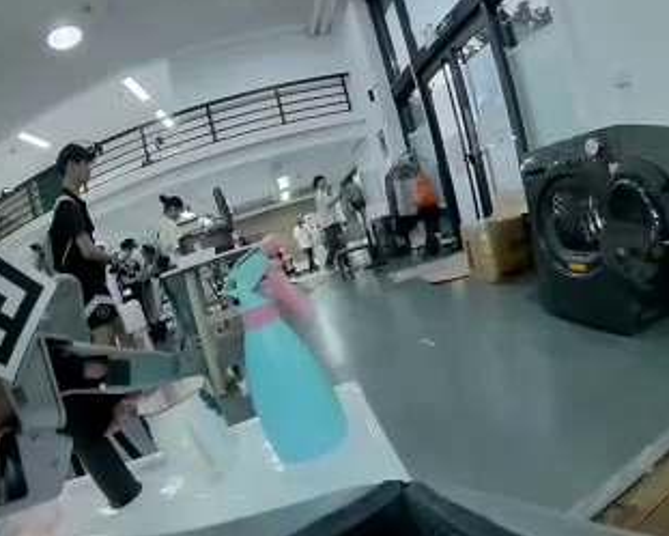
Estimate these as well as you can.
How much distance separates the camera from the surface at (667, 166)?
A: 6 ft
B: 3 ft
B
Say whether the surface at (470, 82) is located less than 5 ft from the camera that shot this.
A: No
B: Yes
A
Estimate the distance that separates the surface at (470, 82) and the surface at (379, 291).
A: 2 ft
B: 5 ft
C: 4 ft
D: 8 ft
D
